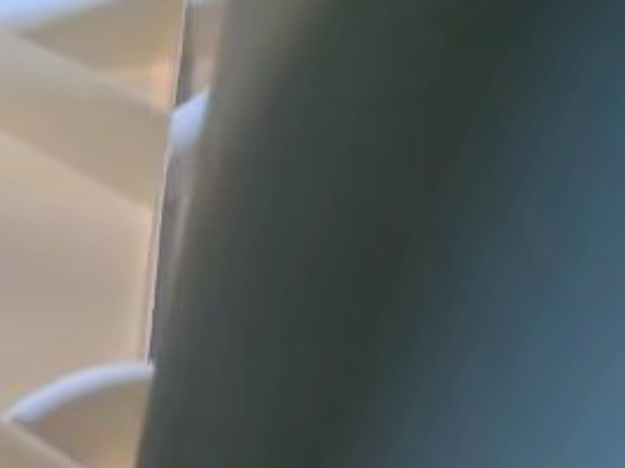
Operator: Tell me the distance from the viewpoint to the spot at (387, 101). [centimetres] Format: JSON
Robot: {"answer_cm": 4.3}
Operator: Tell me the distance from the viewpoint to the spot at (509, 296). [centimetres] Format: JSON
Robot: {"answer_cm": 4.6}
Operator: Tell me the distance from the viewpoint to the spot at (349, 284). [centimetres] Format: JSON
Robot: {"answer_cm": 4.7}
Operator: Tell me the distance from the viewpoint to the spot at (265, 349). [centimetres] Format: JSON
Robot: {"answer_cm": 5.0}
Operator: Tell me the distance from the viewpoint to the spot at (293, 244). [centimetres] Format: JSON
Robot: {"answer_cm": 4.7}
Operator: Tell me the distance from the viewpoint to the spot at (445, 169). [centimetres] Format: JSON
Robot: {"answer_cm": 4.4}
